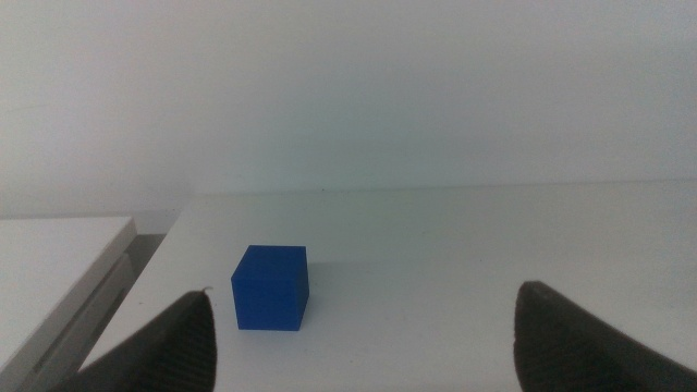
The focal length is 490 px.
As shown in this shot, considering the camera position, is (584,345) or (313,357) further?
(313,357)

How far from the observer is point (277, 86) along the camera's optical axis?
23.04 inches

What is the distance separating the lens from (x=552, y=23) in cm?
55.4

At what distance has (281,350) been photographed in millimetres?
389

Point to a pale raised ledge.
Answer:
[65,273]

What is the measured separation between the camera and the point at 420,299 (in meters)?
0.437

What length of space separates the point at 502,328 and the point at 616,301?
0.352ft

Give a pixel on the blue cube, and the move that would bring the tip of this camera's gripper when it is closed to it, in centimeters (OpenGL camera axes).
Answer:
(270, 285), offset (-6.9, -4.0, -26.5)

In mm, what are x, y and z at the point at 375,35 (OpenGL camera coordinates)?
(24, 185, -559)

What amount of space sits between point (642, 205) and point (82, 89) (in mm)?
670

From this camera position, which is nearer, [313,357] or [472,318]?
[313,357]

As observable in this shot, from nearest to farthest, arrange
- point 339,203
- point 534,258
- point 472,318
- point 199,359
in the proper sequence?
point 199,359
point 472,318
point 534,258
point 339,203

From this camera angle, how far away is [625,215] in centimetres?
55.5

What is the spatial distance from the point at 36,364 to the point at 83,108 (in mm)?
312

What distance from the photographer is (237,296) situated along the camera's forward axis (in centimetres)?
39.3

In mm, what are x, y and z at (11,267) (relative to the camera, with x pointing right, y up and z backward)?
(-350, -70, -505)

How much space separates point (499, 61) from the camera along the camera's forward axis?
1.876 feet

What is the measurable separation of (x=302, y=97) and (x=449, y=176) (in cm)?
21.2

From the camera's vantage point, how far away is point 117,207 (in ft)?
2.155
